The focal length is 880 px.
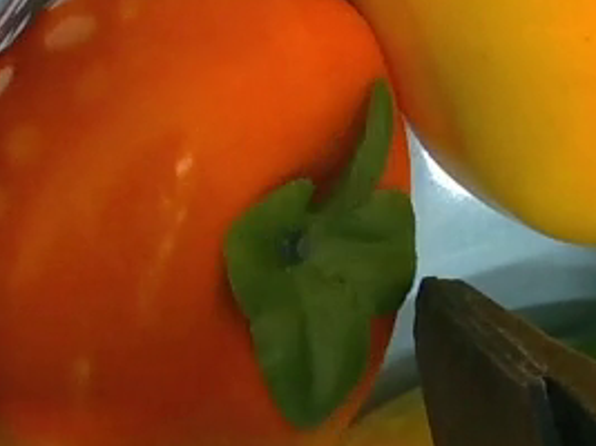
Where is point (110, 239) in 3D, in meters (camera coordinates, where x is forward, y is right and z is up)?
(0.100, -0.022, -0.002)

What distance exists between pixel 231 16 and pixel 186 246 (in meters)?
0.029

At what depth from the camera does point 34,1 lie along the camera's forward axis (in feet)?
0.384

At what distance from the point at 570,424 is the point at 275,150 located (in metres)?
0.045

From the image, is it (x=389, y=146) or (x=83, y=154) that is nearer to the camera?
(x=83, y=154)

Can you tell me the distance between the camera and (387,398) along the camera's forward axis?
19.8 cm

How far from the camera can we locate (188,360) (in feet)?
0.348

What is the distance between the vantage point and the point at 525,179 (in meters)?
0.132

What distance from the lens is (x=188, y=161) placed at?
4.01 inches

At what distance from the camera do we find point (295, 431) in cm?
11.7

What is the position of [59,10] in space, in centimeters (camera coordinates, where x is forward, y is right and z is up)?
(11.0, -3.1, 2.7)

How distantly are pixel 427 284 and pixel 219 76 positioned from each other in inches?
2.13

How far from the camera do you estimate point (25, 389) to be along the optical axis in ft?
0.354

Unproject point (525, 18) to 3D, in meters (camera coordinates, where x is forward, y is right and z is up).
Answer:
(0.118, 0.030, 0.027)

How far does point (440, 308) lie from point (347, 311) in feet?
0.073

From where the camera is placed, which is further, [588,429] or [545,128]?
[545,128]

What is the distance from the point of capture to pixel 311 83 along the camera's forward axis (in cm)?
11.1

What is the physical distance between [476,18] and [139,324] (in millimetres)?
60

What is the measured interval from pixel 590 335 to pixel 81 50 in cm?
14.5

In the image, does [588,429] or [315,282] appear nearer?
[588,429]

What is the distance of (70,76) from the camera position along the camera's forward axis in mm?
103
